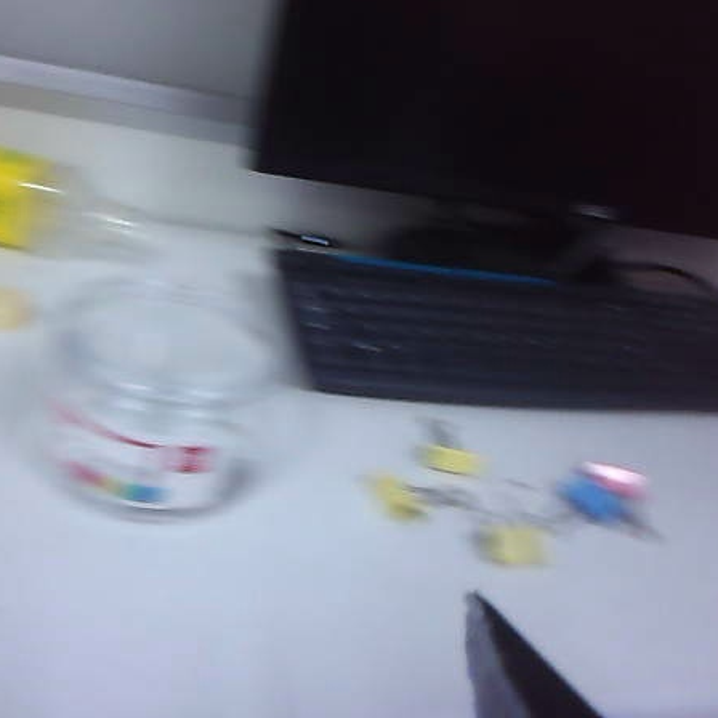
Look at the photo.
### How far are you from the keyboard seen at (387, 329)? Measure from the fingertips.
About 0.368 metres

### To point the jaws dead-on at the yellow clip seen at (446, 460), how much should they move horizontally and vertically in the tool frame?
Right 0.089 metres, then down 0.159 metres

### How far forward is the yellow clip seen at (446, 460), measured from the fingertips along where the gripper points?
About 0.233 metres

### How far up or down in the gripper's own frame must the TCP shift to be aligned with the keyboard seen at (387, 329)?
Down 0.137 metres

